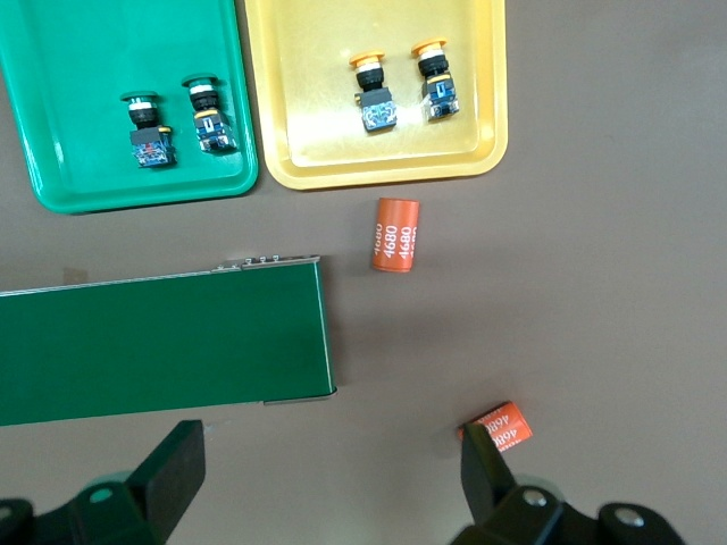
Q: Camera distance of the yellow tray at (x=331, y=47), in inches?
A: It's roughly 19.0 inches from the lens.
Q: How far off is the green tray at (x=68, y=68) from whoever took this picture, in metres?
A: Maybe 0.484 metres.
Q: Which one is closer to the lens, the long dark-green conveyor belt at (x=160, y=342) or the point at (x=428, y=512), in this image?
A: Going with the long dark-green conveyor belt at (x=160, y=342).
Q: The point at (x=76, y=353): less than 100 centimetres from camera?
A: Yes.
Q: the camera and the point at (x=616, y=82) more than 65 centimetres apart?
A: No.
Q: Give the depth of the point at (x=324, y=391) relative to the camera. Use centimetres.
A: It's roughly 49.1 centimetres from the lens.
